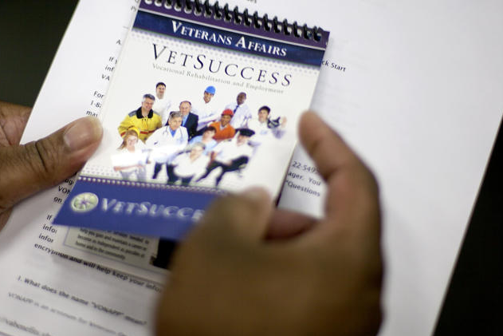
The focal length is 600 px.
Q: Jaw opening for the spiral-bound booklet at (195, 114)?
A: Just about 9.6 cm.
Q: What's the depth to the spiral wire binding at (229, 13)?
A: I'd say 28.8 cm.
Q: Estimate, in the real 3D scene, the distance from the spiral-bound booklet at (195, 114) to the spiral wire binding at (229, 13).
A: Best guess: 5.4 cm.
